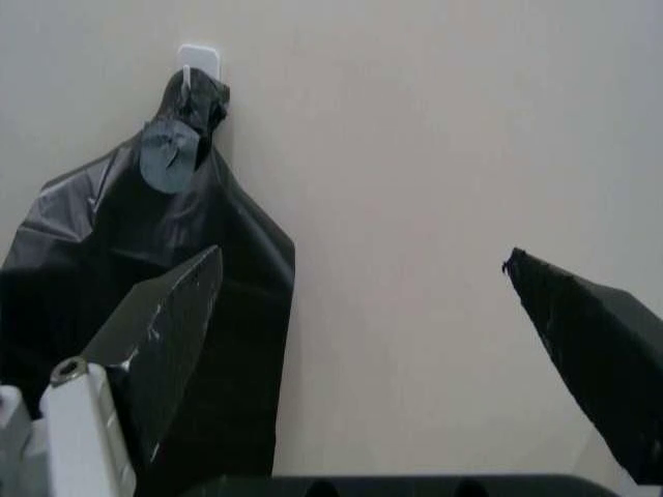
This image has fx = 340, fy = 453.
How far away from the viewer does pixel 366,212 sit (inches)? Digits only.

16.9

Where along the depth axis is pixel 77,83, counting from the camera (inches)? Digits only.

16.1

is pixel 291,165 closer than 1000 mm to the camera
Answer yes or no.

yes

